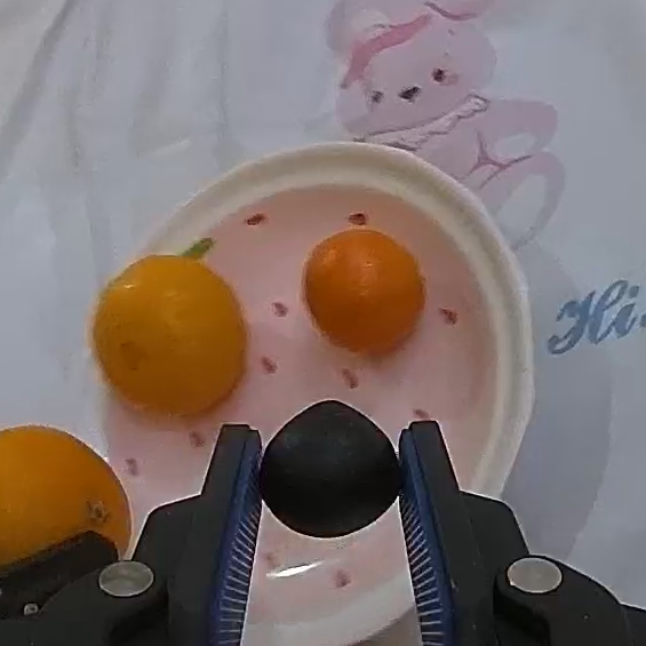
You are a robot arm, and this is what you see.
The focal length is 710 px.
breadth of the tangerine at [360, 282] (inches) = 1.7
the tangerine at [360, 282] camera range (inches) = 9.2
